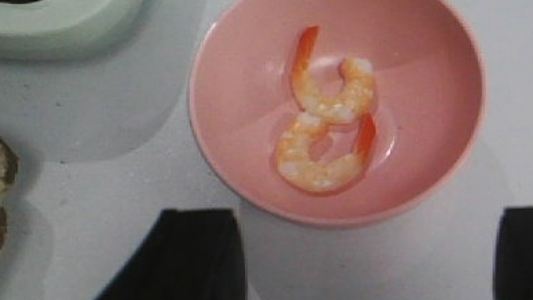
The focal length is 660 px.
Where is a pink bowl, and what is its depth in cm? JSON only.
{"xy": [374, 14], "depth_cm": 34.7}
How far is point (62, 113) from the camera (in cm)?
36.2
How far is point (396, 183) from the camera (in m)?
0.32
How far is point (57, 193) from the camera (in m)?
0.34
